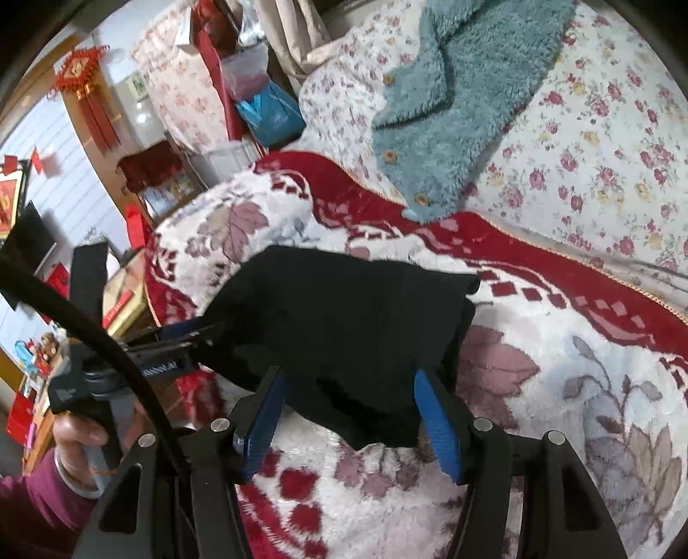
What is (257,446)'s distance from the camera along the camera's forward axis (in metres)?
0.08

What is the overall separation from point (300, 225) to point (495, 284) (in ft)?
1.25

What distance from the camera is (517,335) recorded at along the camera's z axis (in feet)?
0.66

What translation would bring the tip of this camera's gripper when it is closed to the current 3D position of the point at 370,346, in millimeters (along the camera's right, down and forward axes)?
(15, -9, 48)

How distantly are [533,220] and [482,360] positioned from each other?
252mm

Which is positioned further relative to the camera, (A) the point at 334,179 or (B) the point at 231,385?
(A) the point at 334,179

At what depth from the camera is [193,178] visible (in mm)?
1133

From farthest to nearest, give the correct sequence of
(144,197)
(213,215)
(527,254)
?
(144,197), (213,215), (527,254)

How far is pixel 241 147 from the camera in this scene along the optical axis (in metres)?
1.15

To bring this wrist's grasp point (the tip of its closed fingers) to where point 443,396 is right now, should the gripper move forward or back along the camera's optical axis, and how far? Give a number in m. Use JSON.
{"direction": "back", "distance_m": 0.037}

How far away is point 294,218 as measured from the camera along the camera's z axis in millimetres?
501

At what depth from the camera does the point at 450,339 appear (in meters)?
0.15

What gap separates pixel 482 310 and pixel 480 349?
0.157 ft

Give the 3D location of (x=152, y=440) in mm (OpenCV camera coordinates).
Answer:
(-62, 43, 60)

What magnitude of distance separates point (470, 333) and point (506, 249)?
174mm

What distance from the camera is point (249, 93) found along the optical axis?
66.2cm

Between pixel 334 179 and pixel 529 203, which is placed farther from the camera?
pixel 334 179

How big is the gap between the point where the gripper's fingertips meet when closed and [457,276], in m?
0.10

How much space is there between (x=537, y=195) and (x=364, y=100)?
453 mm

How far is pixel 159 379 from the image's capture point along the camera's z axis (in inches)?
5.14

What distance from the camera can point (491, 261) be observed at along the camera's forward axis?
29.2 cm

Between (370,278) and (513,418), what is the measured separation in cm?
15.5

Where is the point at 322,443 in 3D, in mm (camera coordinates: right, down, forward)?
(-18, 107, 188)

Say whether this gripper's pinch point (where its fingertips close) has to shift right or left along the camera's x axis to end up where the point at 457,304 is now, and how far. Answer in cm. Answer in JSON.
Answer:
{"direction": "right", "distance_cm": 6.9}

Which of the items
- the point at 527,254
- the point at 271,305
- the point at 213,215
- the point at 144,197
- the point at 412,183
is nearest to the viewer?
the point at 271,305

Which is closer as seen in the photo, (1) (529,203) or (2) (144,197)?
(1) (529,203)

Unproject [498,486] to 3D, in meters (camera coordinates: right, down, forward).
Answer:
(0.039, 0.046, 0.048)
